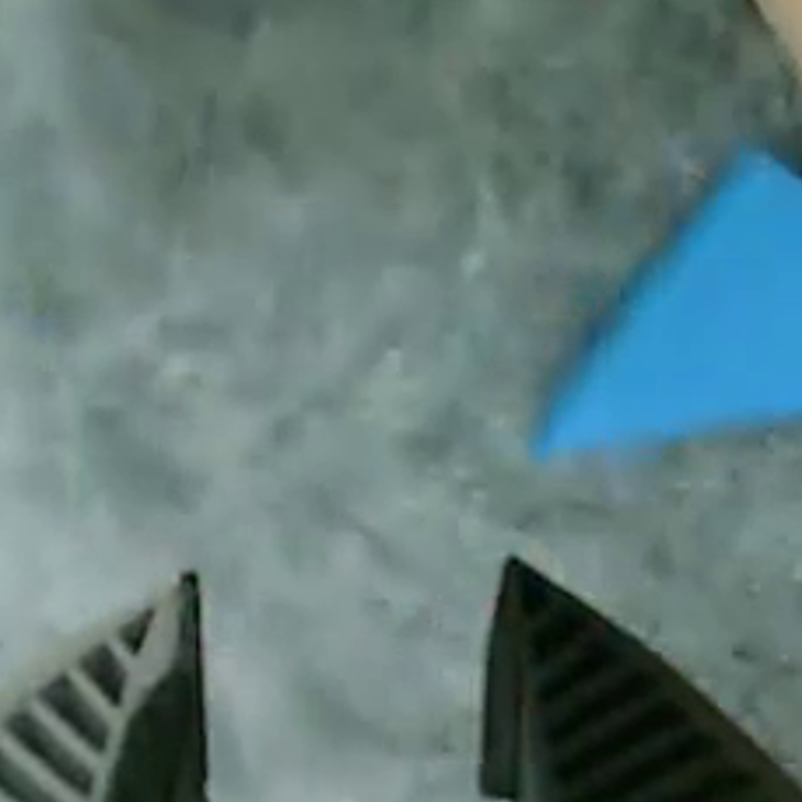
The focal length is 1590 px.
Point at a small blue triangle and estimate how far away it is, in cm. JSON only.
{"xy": [768, 320], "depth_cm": 14.2}
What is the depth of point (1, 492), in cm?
16.7
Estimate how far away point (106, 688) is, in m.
0.114
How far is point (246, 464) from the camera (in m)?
0.161
